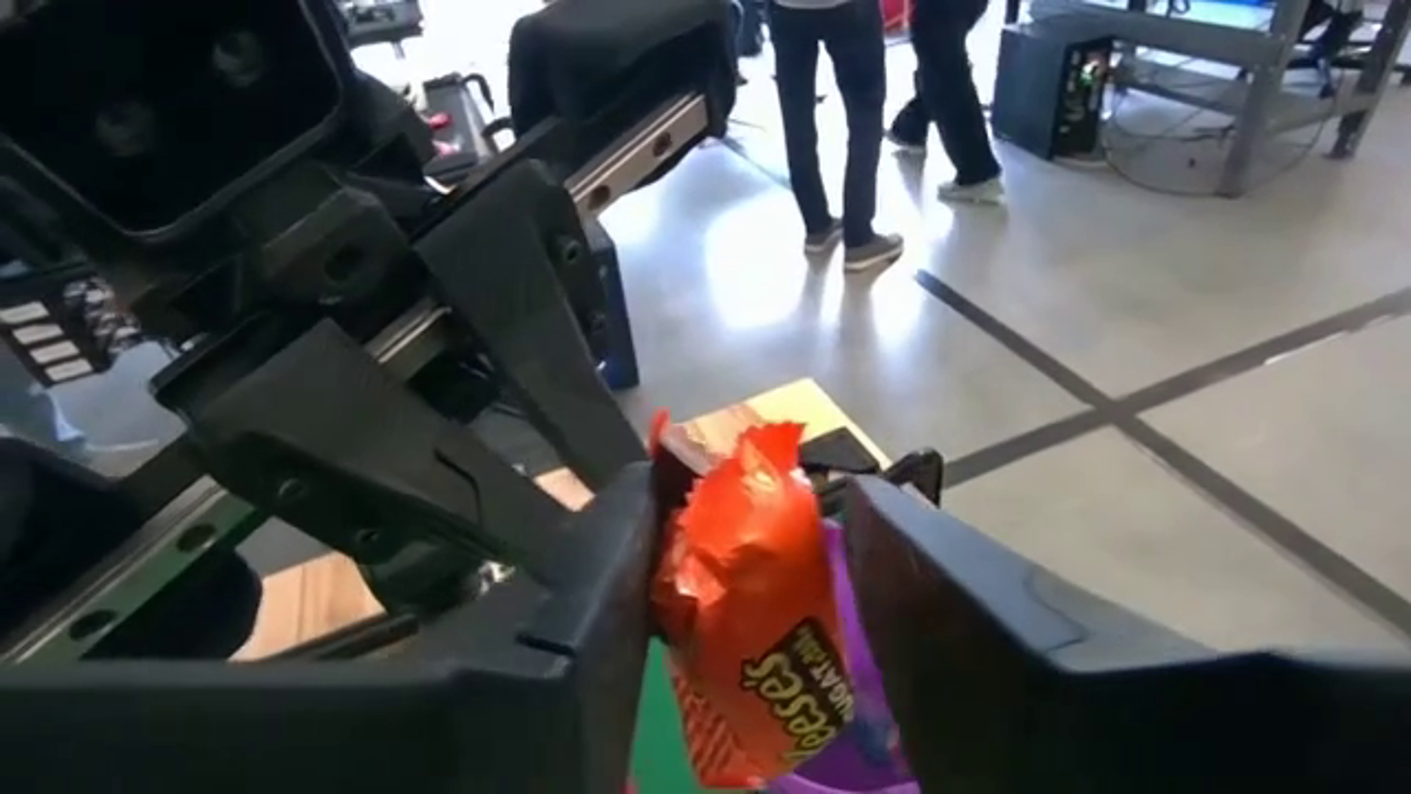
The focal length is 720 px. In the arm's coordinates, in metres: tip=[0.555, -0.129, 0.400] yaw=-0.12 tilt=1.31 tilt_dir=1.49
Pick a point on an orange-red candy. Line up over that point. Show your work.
Orange-red candy: at (750, 607)
Where the gripper would land: (771, 514)
Gap right in the image ≈ -0.004 m
Gap up in the image ≈ -0.019 m
Image right, in the arm's axes = (cos(yaw), sin(yaw)) = (cos(-0.12), sin(-0.12)) = (0.993, -0.120)
Image up, in the arm's axes = (-sin(yaw), cos(yaw)) = (0.120, 0.993)
Move = gap right × image right + gap up × image up = -0.004 × (0.993, -0.120) + (-0.019) × (0.120, 0.993) = (-0.006, -0.018) m
New position = tip + move = (0.555, -0.129) + (-0.006, -0.018) = (0.549, -0.147) m
Length of the move = √((-0.006)² + (-0.018)²) = 0.019 m
Lined up before the move (within 0.02 m)? 0.019 < 0.02, so yes
